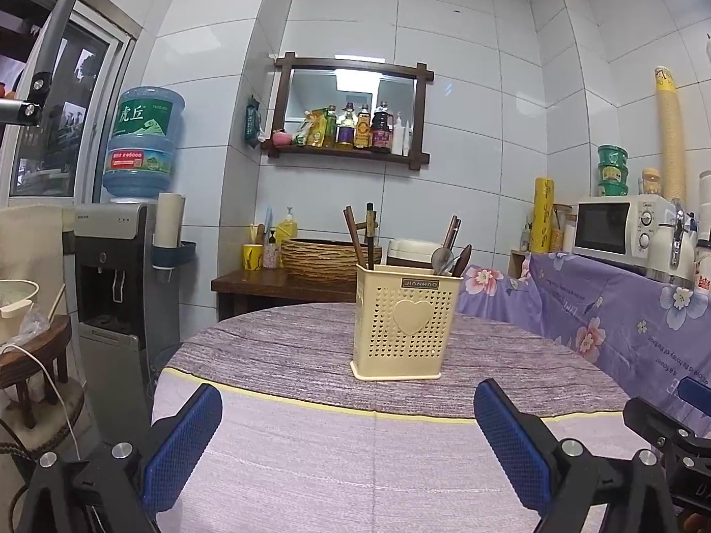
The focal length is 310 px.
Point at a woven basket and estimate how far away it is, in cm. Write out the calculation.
Location: (312, 259)
Opposite edges: (318, 280), (319, 240)
Size in pixels = √((319 − 318)² + (280 − 240)²) = 40 px
True size ≈ 13.5 cm
Depth = focal length × true size ÷ size in pixels = 310 × 13.5 ÷ 40 = 104.6 cm
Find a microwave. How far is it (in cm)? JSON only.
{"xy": [608, 225], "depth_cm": 82.6}
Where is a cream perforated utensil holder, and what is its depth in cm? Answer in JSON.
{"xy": [405, 307], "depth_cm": 40.7}
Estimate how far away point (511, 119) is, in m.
1.290
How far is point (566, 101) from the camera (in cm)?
106.7
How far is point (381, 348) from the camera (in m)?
0.421
